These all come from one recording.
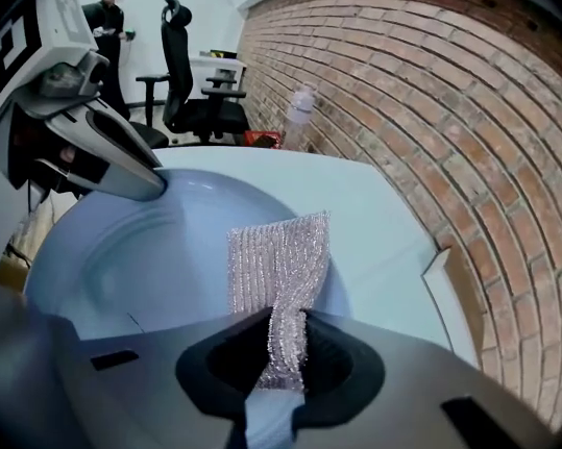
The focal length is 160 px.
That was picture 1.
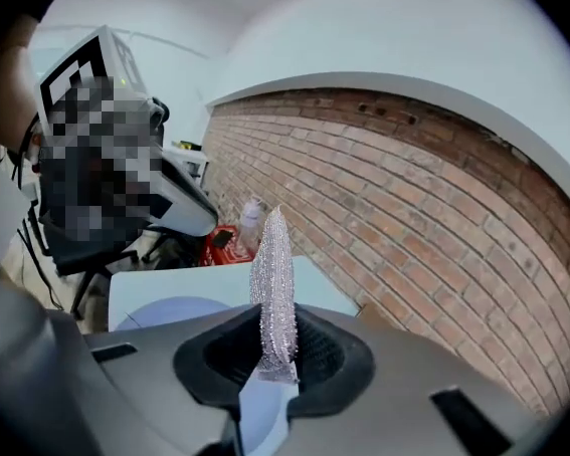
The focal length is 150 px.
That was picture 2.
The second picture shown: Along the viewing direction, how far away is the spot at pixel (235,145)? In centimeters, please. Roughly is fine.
around 113 centimetres
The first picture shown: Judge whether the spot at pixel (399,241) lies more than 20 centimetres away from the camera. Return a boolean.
true
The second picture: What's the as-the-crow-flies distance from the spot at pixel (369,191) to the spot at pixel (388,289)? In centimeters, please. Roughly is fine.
around 32 centimetres
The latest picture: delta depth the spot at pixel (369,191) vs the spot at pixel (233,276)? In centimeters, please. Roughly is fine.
around 11 centimetres
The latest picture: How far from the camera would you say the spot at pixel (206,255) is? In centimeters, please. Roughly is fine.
around 89 centimetres
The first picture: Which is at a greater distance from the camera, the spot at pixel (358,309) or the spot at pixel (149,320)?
the spot at pixel (358,309)
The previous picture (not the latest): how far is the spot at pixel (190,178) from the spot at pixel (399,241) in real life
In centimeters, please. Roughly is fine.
around 33 centimetres
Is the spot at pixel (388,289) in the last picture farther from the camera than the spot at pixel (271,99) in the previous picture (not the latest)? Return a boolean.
false
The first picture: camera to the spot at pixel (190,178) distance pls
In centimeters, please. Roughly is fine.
around 13 centimetres
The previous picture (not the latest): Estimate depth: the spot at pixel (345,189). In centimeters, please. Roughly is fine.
around 27 centimetres
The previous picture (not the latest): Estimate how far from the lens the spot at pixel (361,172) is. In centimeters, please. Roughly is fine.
around 35 centimetres
